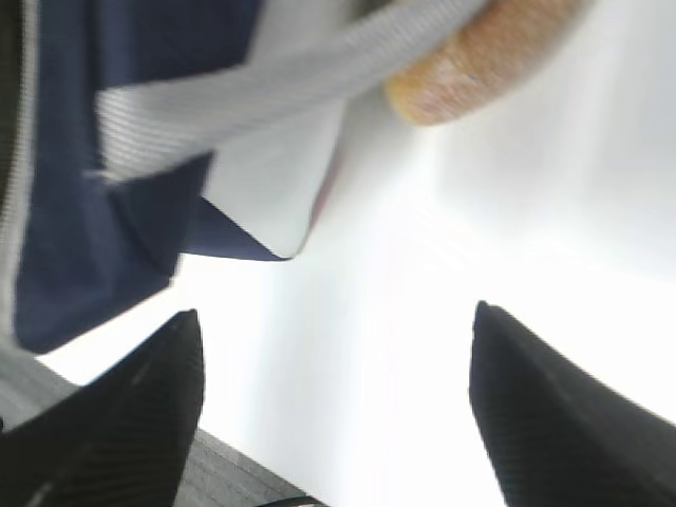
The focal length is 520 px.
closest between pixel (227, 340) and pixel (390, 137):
pixel (390, 137)
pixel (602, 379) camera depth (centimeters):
20.2
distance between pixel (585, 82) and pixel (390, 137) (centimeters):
8.4
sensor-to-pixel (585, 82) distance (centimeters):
19.8
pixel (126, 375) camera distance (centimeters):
8.8
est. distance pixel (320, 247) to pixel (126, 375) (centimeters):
18.6
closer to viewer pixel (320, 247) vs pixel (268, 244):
pixel (268, 244)
